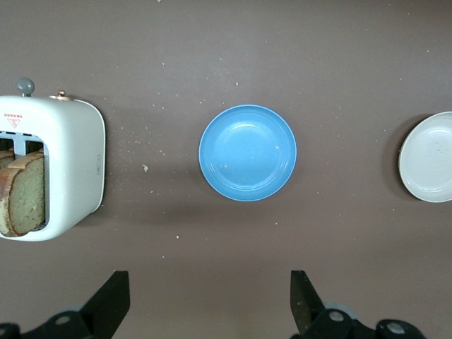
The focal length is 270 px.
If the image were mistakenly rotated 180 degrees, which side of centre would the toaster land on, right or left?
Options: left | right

right

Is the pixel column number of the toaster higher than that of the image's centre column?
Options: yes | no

no

